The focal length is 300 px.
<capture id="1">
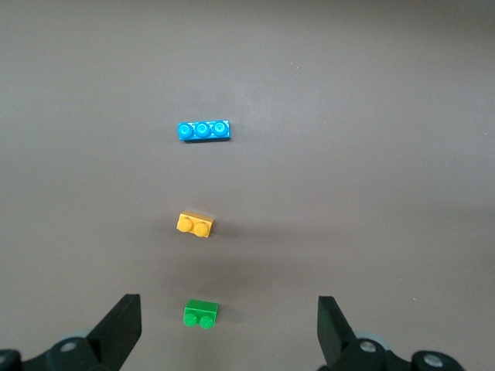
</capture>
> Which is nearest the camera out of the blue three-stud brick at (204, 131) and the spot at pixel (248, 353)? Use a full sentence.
Of the blue three-stud brick at (204, 131) and the spot at pixel (248, 353), the one in front from the camera's view is the blue three-stud brick at (204, 131).
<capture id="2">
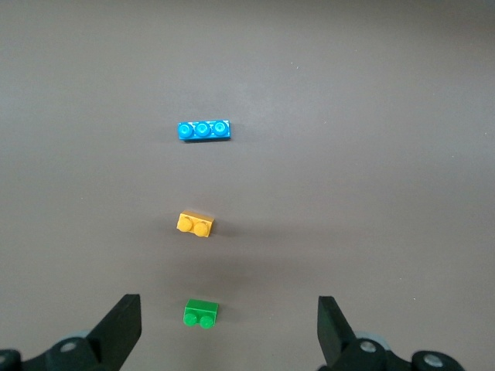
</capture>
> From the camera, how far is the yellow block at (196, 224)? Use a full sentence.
The yellow block at (196, 224) lies at roughly 56.1 cm from the camera.
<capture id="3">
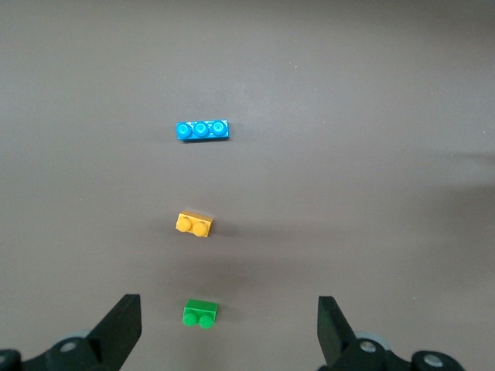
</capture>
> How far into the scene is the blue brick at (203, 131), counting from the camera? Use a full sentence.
The camera's distance to the blue brick at (203, 131) comes out to 54.0 cm.
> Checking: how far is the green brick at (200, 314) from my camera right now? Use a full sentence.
Seen from the camera, the green brick at (200, 314) lies at a depth of 58.4 cm.
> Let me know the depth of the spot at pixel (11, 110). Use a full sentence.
Judging by eye, the spot at pixel (11, 110) is 57.8 cm from the camera.
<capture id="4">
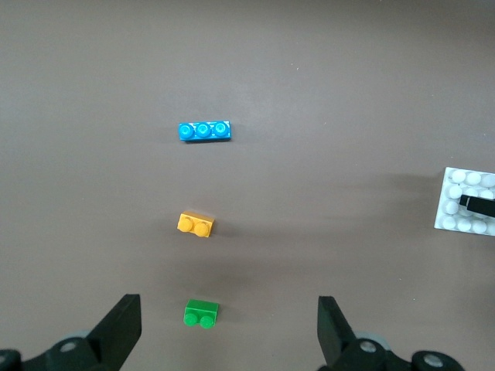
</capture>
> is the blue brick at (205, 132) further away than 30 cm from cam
Yes
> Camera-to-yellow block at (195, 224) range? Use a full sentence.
The yellow block at (195, 224) has a depth from the camera of 56.6 cm.
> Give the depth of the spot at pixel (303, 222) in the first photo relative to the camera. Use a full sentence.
Judging by eye, the spot at pixel (303, 222) in the first photo is 61.0 cm from the camera.
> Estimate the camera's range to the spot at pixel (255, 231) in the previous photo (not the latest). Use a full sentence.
The camera sees the spot at pixel (255, 231) in the previous photo (not the latest) at a depth of 61.1 cm.
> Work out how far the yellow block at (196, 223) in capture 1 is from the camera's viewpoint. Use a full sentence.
In camera coordinates, the yellow block at (196, 223) in capture 1 has a depth of 56.5 cm.
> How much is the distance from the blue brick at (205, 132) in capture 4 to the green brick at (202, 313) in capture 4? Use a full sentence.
Measured in 3D, the distance from the blue brick at (205, 132) in capture 4 to the green brick at (202, 313) in capture 4 is 35.1 cm.
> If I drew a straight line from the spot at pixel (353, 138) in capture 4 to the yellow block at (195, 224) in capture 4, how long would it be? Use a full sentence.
The straight-line distance between the spot at pixel (353, 138) in capture 4 and the yellow block at (195, 224) in capture 4 is 35.5 cm.
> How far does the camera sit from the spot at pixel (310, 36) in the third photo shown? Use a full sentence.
The spot at pixel (310, 36) in the third photo shown appears at a camera distance of 57.1 cm.
